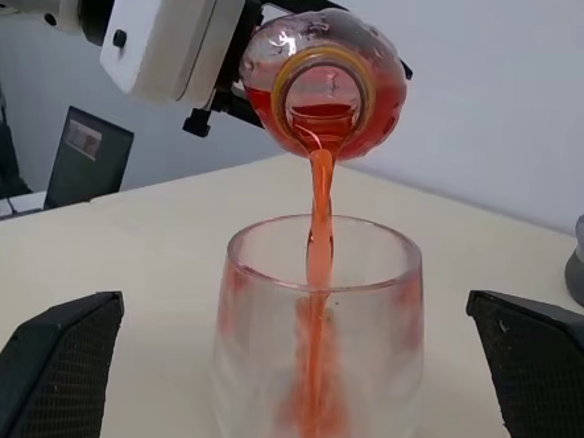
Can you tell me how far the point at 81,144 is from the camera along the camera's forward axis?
95.5cm

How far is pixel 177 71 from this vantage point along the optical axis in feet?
0.617

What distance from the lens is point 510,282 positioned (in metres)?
0.511

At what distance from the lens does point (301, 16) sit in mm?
172

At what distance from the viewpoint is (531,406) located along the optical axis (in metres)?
0.084

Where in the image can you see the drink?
(318, 238)

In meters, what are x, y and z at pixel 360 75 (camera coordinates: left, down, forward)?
(-0.021, -0.045, 0.170)

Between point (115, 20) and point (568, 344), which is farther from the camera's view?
point (115, 20)

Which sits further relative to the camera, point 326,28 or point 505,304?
point 326,28

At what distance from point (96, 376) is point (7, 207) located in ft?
3.665

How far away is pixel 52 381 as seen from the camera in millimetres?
63

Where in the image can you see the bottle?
[326,82]

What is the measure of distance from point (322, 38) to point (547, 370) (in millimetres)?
122

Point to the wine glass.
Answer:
[318,359]

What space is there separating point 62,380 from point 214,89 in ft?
0.496

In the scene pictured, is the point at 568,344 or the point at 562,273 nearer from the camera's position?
the point at 568,344

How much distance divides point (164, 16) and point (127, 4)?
2.1 centimetres

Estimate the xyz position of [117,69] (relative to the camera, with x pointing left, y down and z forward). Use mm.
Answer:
(65, -56, 192)

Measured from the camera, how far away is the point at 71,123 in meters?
0.985

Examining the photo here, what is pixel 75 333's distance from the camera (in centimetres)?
7.3
